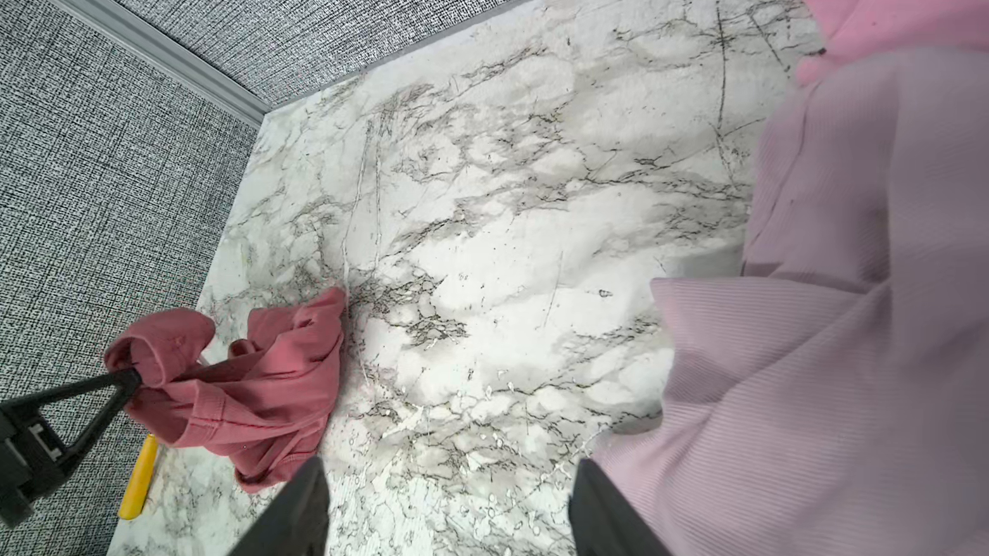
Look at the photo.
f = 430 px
1. how far forward along the tool axis is the dark dusty-rose cloth near (251, 405) relative to the finger tips
Answer in a sentence.
Moving straight along its axis, the tool tip reaches the level of the dark dusty-rose cloth near (251, 405) after 209 mm.
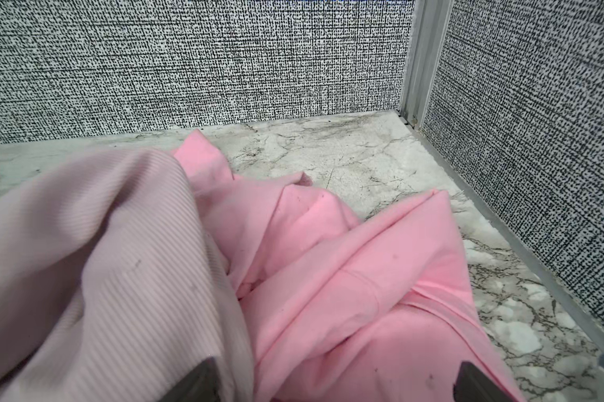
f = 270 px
2. how far forward along the tool axis is the cloth near (103, 299) relative to the finger tips
Answer in a sentence.
Moving straight along its axis, the tool tip reaches the level of the cloth near (103, 299) after 9 mm.
